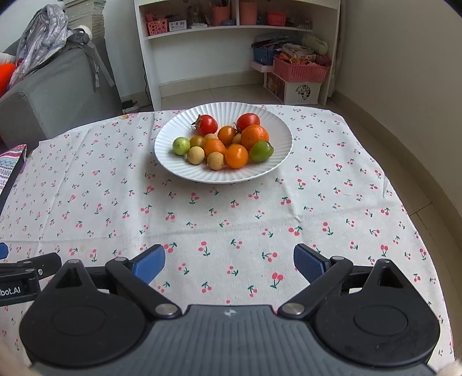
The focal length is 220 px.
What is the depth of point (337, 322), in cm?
4.7
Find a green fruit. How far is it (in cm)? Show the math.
Location: (262, 150)
Edges: (250, 160), (270, 144)
Apparent size = sqrt((270 - 250)^2 + (160 - 144)^2) = 26 px
Real size ≈ 3.4 cm
Distance from the camera = focal length * real size / apparent size = 220 * 3.4 / 26 = 28.8 cm
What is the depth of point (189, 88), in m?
1.273
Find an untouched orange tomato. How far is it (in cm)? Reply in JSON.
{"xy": [227, 133], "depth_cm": 33.9}
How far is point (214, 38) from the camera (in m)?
1.058
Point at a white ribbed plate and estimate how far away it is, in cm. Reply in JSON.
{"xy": [225, 112], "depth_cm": 38.0}
